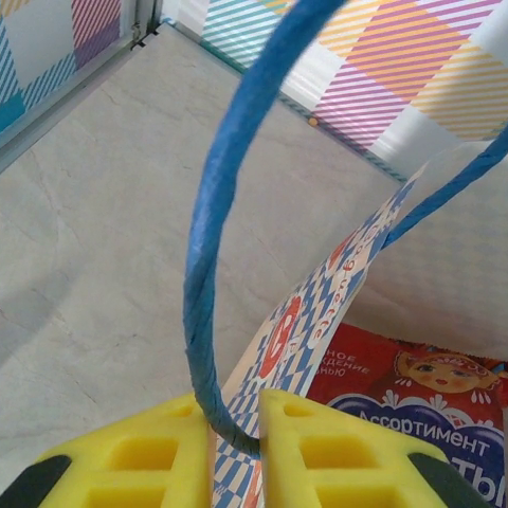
**Question:** Which side would I find the red packet at 421,386 on relative to my fingers, left or right? Reply in plain English.
**Answer:** For alignment with the red packet at 421,386, the direction of travel is right.

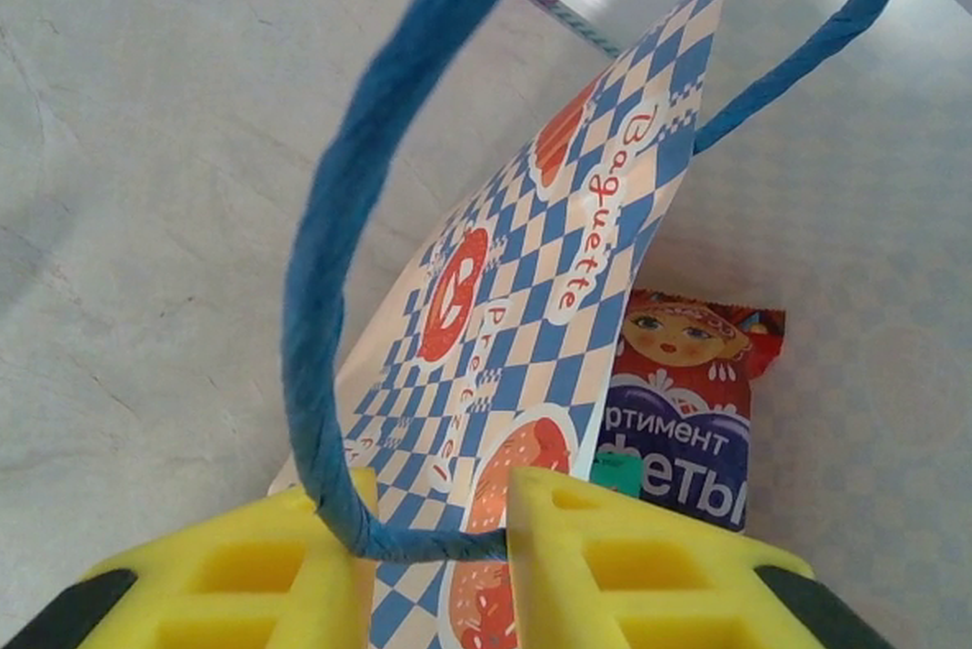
**Question:** Which side would I find the purple snack at 685,413 on relative to my fingers, left or right? Reply in plain English.
**Answer:** For alignment with the purple snack at 685,413, the direction of travel is right.

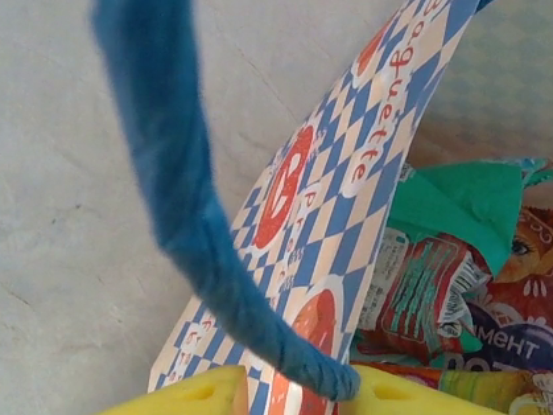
**Question:** Which side would I find the bagged packets at 470,275 on relative to my fingers, left or right? Reply in plain English.
**Answer:** For alignment with the bagged packets at 470,275, the direction of travel is right.

